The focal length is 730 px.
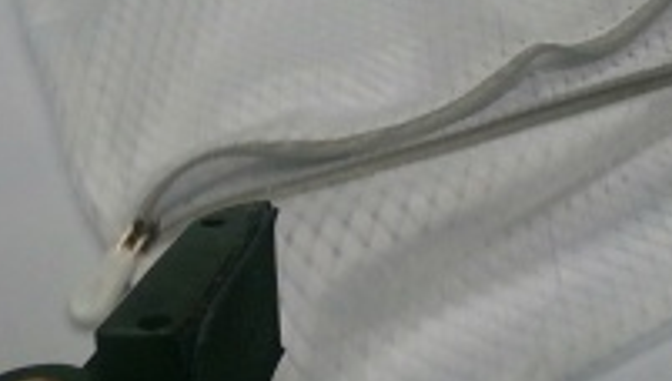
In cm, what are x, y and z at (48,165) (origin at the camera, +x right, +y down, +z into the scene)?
(-8.3, -0.7, 22.1)

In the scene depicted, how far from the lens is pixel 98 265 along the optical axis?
0.633 ft

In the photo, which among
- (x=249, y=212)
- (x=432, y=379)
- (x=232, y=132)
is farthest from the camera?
(x=232, y=132)

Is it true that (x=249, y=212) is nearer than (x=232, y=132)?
Yes

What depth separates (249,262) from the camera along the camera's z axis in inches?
3.55

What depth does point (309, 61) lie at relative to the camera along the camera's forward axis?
0.237 meters

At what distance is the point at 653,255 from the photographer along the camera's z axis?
0.590 feet

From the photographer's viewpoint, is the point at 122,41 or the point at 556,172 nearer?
the point at 556,172

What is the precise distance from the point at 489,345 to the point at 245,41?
0.135m

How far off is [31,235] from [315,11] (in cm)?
12.1

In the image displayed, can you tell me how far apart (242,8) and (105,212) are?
0.320 feet

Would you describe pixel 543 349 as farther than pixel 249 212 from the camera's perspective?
Yes

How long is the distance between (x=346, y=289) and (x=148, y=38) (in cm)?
12.7

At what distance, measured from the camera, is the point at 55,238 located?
202 mm

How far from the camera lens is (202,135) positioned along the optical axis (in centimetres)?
21.2

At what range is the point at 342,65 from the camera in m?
0.236

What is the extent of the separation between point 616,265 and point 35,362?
14.3 centimetres

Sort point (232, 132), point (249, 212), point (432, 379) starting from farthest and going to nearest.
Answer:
point (232, 132) → point (432, 379) → point (249, 212)

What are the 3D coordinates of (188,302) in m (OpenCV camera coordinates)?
(-0.015, 0.012, 0.077)

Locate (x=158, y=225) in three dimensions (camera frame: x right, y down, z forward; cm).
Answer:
(-4.6, 0.9, 19.8)

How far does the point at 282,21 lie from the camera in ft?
0.847

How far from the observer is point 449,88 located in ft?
0.738
